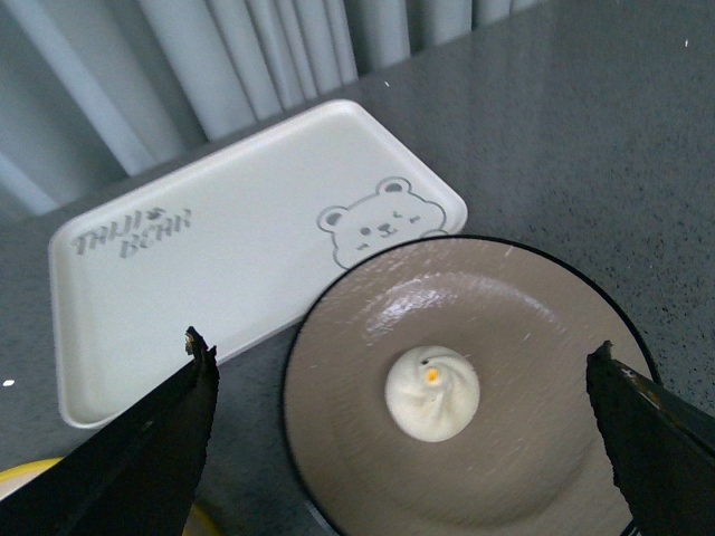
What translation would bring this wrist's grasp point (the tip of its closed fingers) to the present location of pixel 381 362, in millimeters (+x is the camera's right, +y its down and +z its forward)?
(7, 36, 190)

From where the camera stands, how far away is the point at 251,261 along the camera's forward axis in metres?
0.409

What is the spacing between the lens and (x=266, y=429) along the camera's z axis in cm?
30.3

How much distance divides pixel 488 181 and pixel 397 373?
0.238 metres

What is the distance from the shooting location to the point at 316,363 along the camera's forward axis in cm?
28.3

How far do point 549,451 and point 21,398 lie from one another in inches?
15.28

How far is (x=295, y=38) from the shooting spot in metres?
0.509

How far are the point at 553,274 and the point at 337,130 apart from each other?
1.118 feet

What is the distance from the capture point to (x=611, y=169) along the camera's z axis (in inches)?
15.92

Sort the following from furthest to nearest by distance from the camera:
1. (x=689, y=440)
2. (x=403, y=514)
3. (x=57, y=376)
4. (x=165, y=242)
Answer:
(x=165, y=242), (x=57, y=376), (x=403, y=514), (x=689, y=440)

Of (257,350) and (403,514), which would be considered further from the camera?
(257,350)

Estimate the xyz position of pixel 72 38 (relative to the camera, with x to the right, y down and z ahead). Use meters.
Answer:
(-0.271, -0.225, 0.420)

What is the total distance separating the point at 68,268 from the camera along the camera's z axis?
447mm

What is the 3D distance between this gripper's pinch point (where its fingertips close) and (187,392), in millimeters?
45

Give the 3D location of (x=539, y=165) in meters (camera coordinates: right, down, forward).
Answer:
(0.173, -0.104, 0.422)

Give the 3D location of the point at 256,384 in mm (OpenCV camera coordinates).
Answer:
(-73, 80, 324)

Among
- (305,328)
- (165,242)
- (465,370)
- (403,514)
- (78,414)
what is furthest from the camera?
(165,242)

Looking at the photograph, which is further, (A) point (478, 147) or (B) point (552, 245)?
(A) point (478, 147)

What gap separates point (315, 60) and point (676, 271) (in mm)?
445

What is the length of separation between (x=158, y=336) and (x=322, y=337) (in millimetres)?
161

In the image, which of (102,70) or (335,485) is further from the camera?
(102,70)

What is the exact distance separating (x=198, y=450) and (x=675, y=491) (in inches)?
3.44

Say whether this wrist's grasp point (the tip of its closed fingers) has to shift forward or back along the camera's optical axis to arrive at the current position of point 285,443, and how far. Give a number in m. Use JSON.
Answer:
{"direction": "forward", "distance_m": 0.147}

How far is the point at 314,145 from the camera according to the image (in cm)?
52.9

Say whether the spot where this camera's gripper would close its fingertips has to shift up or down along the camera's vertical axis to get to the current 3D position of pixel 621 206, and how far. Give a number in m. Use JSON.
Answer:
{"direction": "up", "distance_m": 0.080}

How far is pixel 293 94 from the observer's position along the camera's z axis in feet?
1.829

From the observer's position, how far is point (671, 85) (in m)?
0.468
